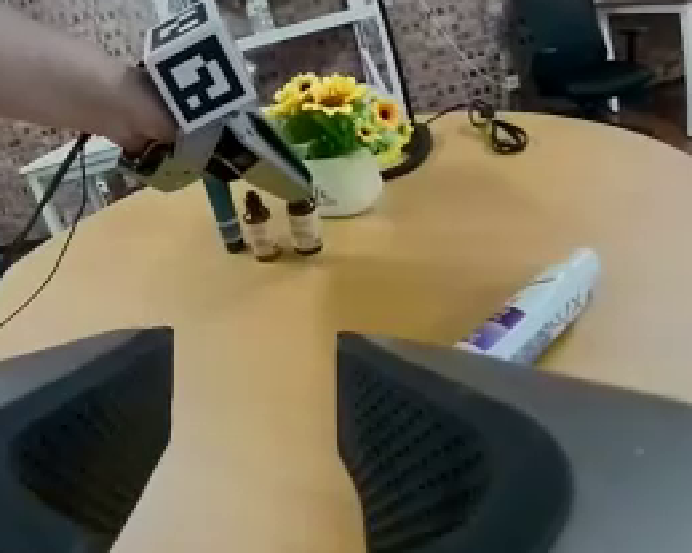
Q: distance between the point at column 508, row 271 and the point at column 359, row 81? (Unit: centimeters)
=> Around 222.8 cm, point to point.
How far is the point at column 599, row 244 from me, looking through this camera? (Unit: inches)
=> The camera is 14.0 in from the point at column 599, row 244.
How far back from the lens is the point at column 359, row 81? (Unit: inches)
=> 89.2 in, roughly.
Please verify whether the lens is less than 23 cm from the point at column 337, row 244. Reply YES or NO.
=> NO
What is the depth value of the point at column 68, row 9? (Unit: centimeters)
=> Somewhere near 176.7 cm.
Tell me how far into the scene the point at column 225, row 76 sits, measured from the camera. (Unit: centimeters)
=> It's about 25.0 cm away.
